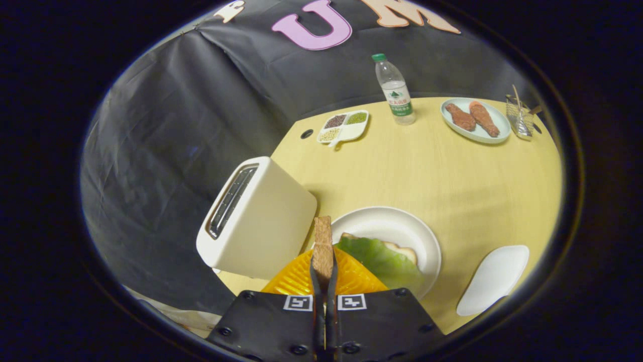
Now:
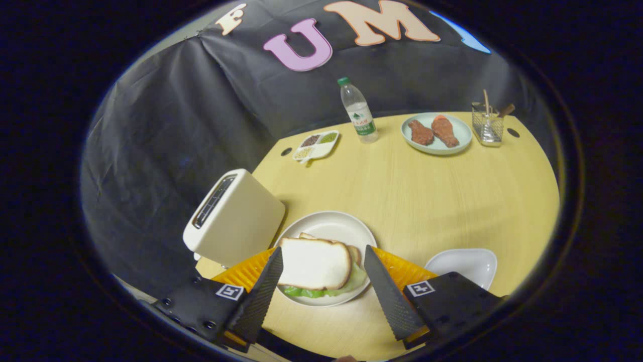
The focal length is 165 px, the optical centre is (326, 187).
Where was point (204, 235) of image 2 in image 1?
[222, 245]
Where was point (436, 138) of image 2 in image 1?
[477, 124]
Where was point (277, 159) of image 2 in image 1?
[296, 142]
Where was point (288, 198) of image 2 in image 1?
[318, 188]
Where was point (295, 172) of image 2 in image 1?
[323, 157]
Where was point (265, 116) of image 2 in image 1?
[279, 98]
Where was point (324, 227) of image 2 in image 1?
[371, 224]
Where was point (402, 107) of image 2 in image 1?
[433, 90]
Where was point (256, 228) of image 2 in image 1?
[287, 228]
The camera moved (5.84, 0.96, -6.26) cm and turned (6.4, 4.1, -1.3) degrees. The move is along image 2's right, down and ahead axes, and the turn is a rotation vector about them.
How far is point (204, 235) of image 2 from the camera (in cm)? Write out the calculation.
Same point in image 1: (222, 245)
Lens distortion: too large to triangulate
Estimated depth ≈ 21.5 cm
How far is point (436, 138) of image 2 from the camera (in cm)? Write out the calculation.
Same point in image 1: (477, 124)
Lens distortion: too large to triangulate
Estimated depth ≈ 34.9 cm
